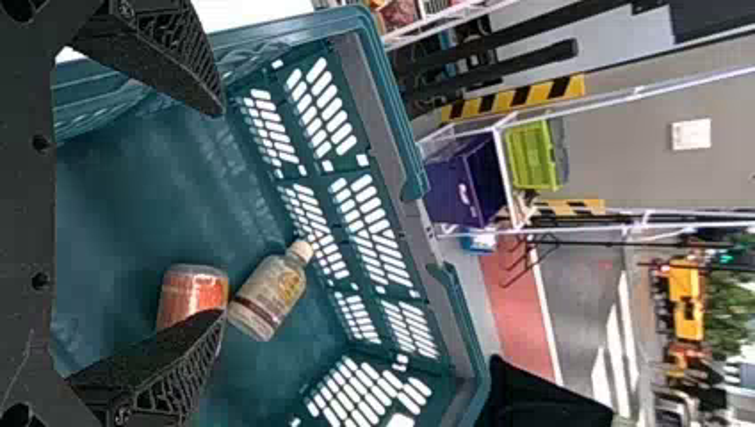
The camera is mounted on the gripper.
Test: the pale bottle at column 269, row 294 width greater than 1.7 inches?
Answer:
Yes
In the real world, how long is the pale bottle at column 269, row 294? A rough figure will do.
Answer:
Approximately 5 inches
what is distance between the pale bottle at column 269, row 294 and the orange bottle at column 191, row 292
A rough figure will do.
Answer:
Approximately 4 inches
